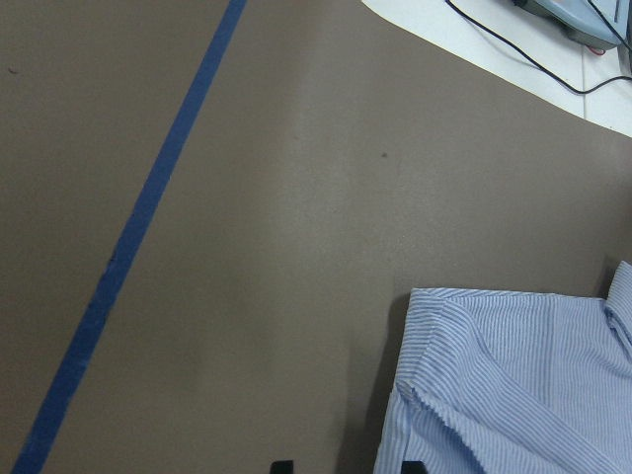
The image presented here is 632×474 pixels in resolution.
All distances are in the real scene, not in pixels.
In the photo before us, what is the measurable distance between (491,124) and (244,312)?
23.6 cm

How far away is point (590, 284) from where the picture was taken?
0.323 m

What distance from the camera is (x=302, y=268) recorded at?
25.2 centimetres

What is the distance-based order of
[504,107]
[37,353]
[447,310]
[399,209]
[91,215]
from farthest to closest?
[504,107], [399,209], [447,310], [91,215], [37,353]

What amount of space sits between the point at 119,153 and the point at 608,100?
619 millimetres

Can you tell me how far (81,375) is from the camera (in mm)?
199

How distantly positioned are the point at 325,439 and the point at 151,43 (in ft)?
0.786

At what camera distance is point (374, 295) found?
26.2 centimetres

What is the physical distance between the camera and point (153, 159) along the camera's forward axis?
9.62 inches

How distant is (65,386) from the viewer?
0.641 ft

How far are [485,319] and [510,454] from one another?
75 mm

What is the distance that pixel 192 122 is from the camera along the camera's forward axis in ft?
0.852

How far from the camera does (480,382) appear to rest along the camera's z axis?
260 mm

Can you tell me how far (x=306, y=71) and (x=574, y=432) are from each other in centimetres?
27.3

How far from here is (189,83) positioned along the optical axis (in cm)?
26.8

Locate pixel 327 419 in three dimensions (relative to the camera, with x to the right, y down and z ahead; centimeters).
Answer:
(0.5, 9.0, 22.9)

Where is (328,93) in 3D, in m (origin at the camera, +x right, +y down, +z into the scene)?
(0.008, -0.096, 0.301)

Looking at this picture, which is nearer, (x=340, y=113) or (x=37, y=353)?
(x=37, y=353)

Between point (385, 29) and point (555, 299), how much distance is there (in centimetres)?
22.6

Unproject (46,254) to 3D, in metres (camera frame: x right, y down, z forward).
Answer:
(-0.124, 0.007, 0.211)

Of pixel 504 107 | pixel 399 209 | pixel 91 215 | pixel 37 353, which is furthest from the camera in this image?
pixel 504 107

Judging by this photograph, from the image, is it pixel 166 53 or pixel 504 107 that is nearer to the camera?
pixel 166 53

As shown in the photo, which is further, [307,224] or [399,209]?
[399,209]
